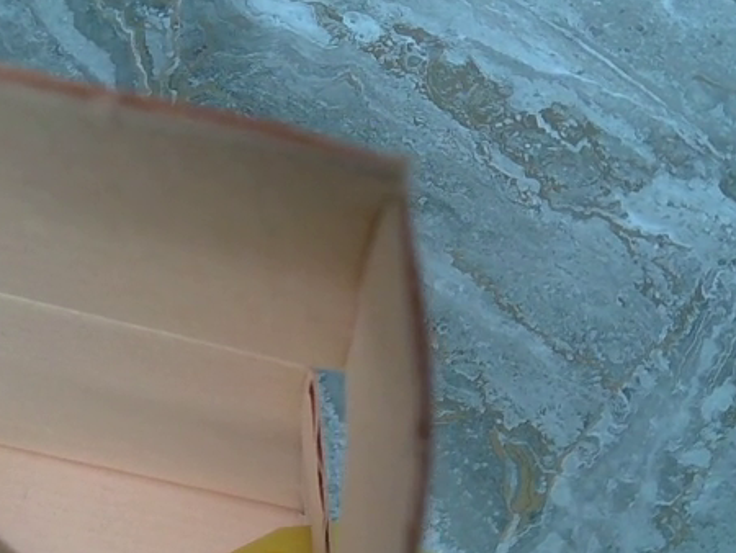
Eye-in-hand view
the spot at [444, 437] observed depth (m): 0.211
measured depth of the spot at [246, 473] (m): 0.164
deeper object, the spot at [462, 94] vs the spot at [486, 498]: spot at [462, 94]
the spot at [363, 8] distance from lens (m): 0.272
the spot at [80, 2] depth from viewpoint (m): 0.254
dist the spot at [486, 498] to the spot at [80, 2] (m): 0.243
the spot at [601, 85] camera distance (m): 0.274
